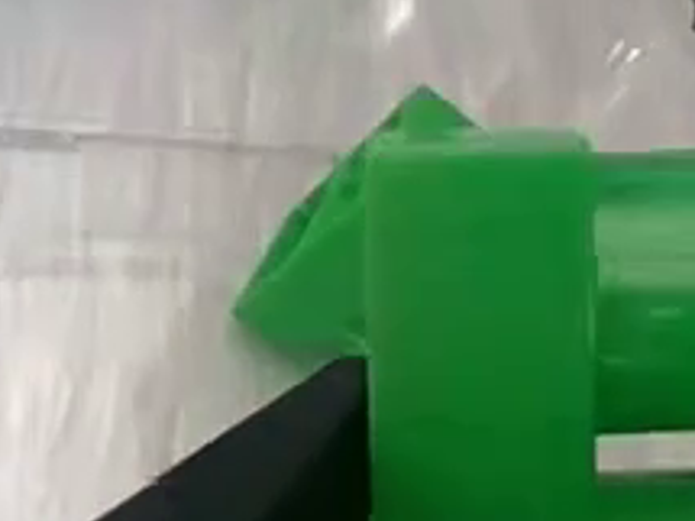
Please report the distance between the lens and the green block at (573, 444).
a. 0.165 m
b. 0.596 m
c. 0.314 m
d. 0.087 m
d. 0.087 m
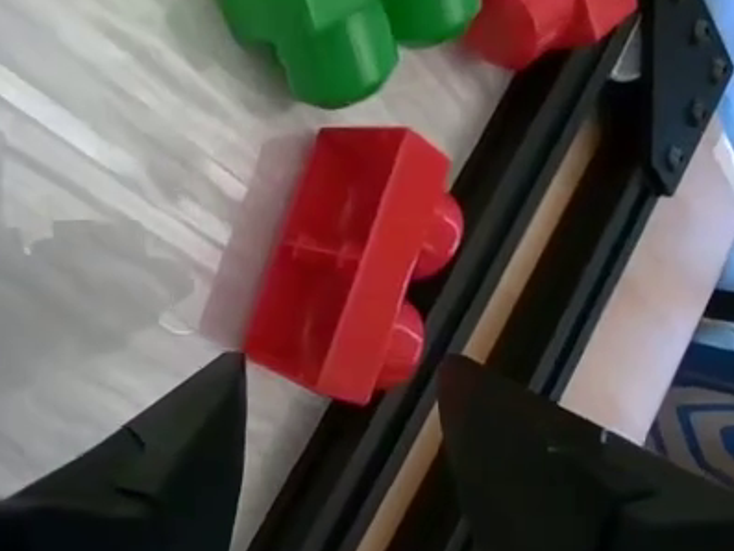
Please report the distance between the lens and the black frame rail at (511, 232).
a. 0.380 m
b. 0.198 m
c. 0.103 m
b. 0.198 m
